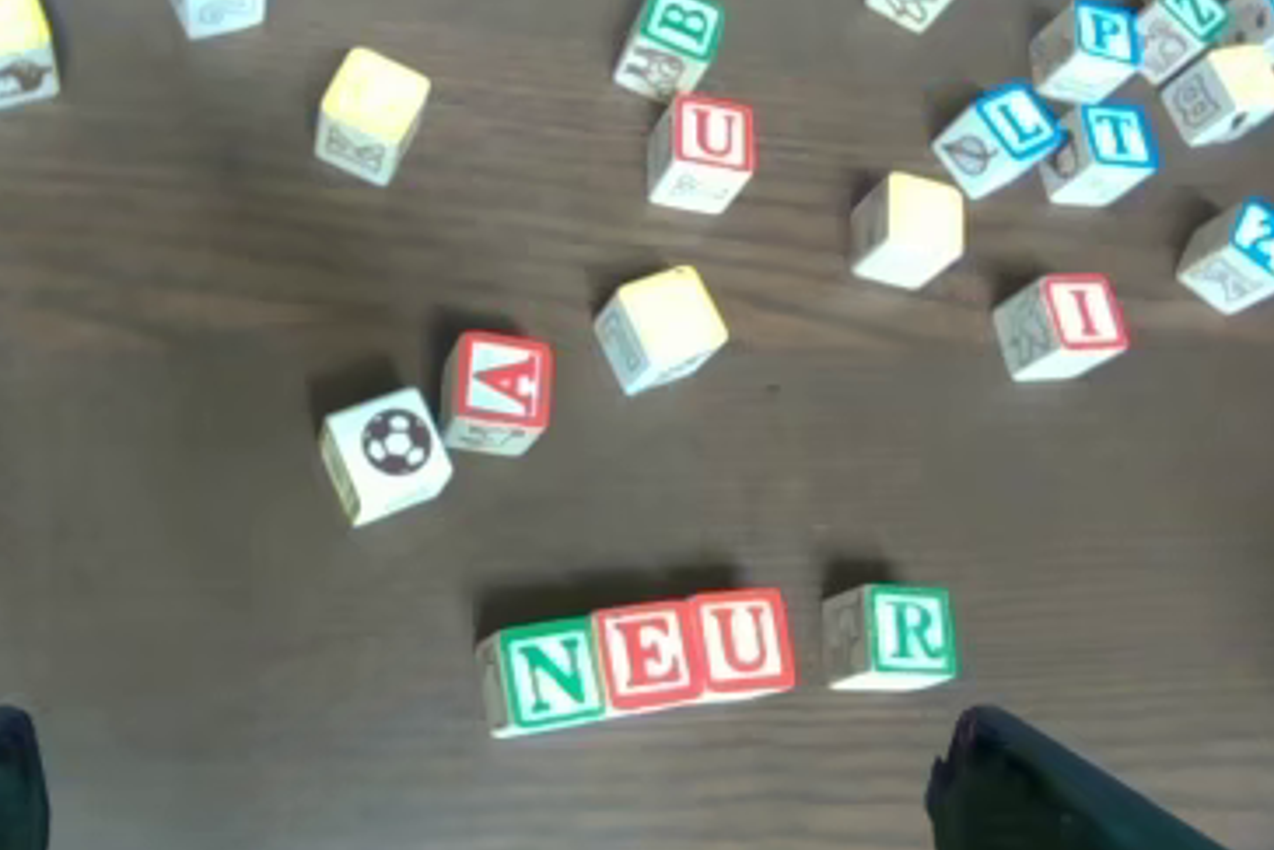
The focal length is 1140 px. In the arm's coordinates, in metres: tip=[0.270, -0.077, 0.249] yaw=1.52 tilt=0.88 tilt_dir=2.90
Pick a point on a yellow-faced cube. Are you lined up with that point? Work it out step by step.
Yellow-faced cube: pixel (376, 96)
Where the gripper would land if it went straight down: (273, 834)
Offset right in the image ≈ 0.015 m
Offset up in the image ≈ 0.232 m
Image right, in the arm's axes = (cos(yaw), sin(yaw)) = (cos(1.52), sin(1.52)) = (0.051, 0.999)
Image up, in the arm's axes = (-sin(yaw), cos(yaw)) = (-0.999, 0.051)
Move = offset right × image right + offset up × image up = 0.015 × (0.051, 0.999) + 0.232 × (-0.999, 0.051) = (-0.231, 0.027) m
New position = tip + move = (0.270, -0.077) + (-0.231, 0.027) = (0.039, -0.050) m
Length of the move = √((-0.231)² + 0.027²) = 0.233 m
Lined up (within 0.02 m)? 0.233 ≥ 0.02, so no
